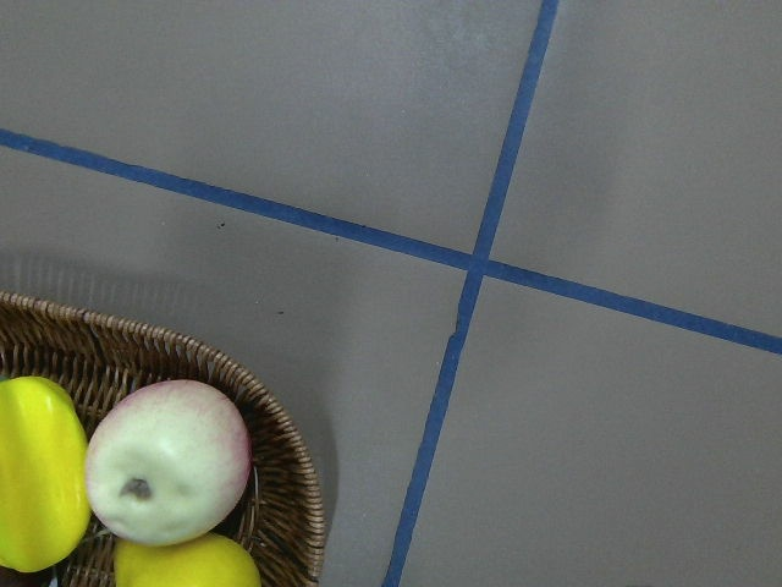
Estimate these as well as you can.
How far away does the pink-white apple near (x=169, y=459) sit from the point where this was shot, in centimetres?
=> About 26.8 cm
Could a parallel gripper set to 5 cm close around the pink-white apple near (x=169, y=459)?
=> No
